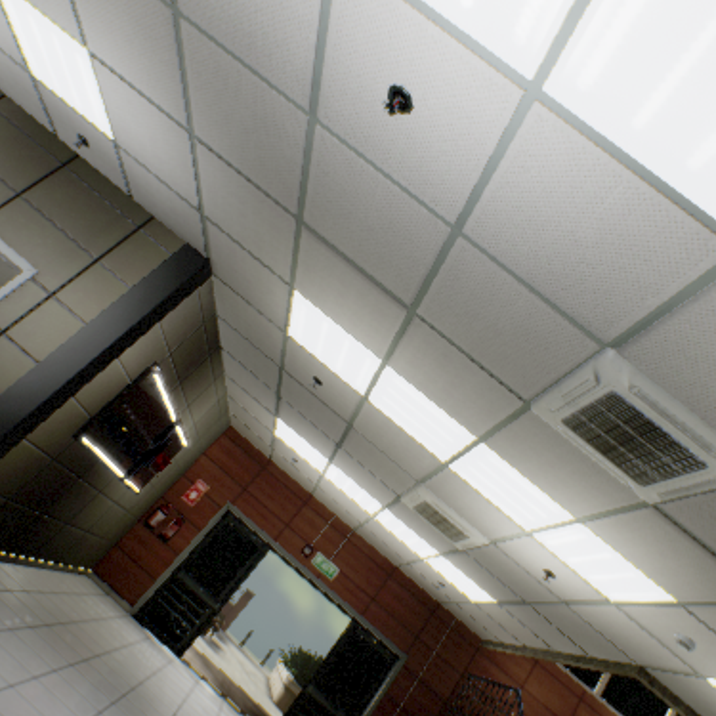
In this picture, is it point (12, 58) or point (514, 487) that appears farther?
point (12, 58)

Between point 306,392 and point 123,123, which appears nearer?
point 123,123

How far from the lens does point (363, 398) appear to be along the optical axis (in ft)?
19.7

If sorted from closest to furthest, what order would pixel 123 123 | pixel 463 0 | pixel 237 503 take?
1. pixel 463 0
2. pixel 123 123
3. pixel 237 503

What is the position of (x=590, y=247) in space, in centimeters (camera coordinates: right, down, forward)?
(105, -50, 264)

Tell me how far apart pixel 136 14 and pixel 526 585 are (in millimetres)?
6542

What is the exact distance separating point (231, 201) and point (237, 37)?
1602 mm

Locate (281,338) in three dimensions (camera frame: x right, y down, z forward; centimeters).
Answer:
(-75, -21, 627)

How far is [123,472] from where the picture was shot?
8.23m

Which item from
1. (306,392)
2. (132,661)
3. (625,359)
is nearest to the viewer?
(625,359)

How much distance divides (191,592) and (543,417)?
884cm

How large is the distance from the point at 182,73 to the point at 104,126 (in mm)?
1769

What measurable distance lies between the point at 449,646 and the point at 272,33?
1055cm

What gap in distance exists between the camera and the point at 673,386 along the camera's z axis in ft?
9.66

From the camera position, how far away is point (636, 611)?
17.7ft

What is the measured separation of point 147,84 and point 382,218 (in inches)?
79.9

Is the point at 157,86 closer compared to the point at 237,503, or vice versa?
the point at 157,86

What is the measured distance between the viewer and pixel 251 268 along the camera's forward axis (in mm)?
5435

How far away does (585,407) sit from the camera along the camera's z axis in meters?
3.49

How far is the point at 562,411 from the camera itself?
12.1ft

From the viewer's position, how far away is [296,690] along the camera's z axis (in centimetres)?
2138

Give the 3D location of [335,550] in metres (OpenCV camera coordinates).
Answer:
(-0.37, 3.44, 11.21)

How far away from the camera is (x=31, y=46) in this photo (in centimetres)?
506
